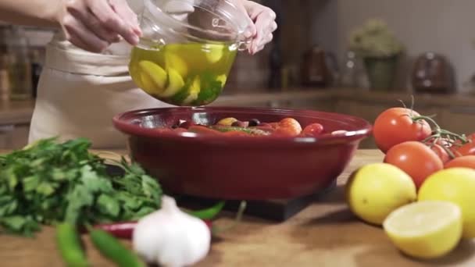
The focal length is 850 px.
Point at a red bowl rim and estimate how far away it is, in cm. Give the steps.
Pixel: (244, 139)
Endpoints: (112, 120), (370, 129)
Size in pixels = sqrt((370 - 112)^2 + (129 - 120)^2) = 258 px
Real size: about 26.6 cm
Depth = focal length * real size / size in pixels = 850 * 26.6 / 258 = 87.6 cm
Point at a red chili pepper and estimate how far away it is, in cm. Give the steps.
Pixel: (129, 229)
Endpoints: (94, 227), (212, 224)
Size in pixels = sqrt((212 - 94)^2 + (227 - 224)^2) = 118 px
Real size: about 11.0 cm
Depth = focal length * real size / size in pixels = 850 * 11.0 / 118 = 79.2 cm
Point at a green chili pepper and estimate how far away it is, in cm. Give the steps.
Pixel: (208, 211)
Endpoints: (189, 214), (223, 206)
Size in pixels = sqrt((223 - 189)^2 + (214 - 206)^2) = 35 px
Real size: about 3.4 cm
Depth = focal length * real size / size in pixels = 850 * 3.4 / 35 = 82.6 cm
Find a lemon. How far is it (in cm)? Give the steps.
Pixel: (425, 228)
Endpoints: (384, 230), (461, 226)
Size in pixels = sqrt((461 - 384)^2 + (230 - 226)^2) = 77 px
Real size: about 7.0 cm
Depth = focal length * real size / size in pixels = 850 * 7.0 / 77 = 77.3 cm
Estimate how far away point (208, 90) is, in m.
1.058
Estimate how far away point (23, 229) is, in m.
0.813
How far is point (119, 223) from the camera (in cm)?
80.4
